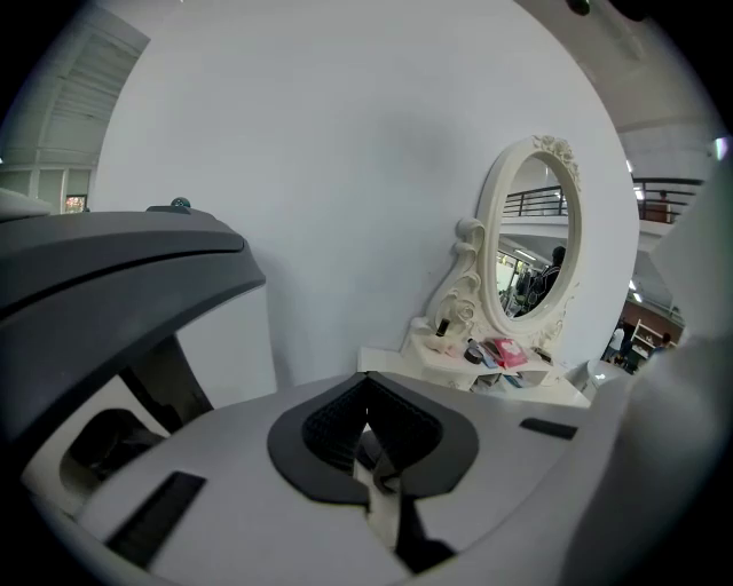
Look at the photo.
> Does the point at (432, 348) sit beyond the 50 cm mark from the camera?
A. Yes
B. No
B
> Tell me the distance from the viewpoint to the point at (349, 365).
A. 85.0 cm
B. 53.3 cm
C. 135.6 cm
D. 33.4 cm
B
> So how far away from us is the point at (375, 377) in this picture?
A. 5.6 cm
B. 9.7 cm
B
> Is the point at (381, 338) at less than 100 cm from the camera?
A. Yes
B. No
A
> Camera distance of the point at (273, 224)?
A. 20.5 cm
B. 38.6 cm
B
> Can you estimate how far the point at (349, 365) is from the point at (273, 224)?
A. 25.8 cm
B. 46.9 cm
B
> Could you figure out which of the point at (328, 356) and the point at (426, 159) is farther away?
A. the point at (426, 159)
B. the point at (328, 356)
B
